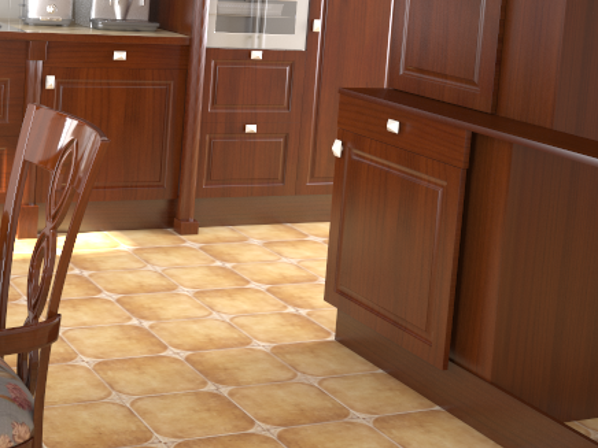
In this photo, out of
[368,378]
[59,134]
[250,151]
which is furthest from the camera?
[250,151]

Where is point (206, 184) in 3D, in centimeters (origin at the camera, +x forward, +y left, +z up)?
(511, 39, 17)

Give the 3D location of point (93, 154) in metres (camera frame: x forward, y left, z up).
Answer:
(1.69, 0.29, 0.10)

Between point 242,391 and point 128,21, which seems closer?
point 242,391

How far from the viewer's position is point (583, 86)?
126 inches

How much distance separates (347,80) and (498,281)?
2.27 metres

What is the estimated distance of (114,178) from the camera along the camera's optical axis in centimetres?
489

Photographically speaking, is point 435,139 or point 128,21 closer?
point 435,139

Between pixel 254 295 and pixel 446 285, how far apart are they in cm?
114

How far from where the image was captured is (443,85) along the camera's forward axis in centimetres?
352

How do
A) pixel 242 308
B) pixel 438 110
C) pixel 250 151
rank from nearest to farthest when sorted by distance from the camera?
pixel 438 110 < pixel 242 308 < pixel 250 151

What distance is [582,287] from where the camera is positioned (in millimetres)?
3342

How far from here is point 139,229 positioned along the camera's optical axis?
5.02m

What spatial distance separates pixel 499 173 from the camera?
10.4 feet

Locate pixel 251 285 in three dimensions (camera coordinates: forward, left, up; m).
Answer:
(4.39, 0.17, -0.22)

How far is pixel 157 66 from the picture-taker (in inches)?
191

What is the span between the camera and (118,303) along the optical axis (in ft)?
13.3

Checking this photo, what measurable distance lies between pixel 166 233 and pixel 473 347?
1.98 metres

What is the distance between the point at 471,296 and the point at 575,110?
0.56 meters

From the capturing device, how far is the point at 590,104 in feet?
10.5

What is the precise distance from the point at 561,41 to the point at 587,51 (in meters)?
0.09

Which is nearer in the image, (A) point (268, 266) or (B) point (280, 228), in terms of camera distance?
(A) point (268, 266)

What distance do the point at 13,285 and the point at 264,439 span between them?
1.38 metres
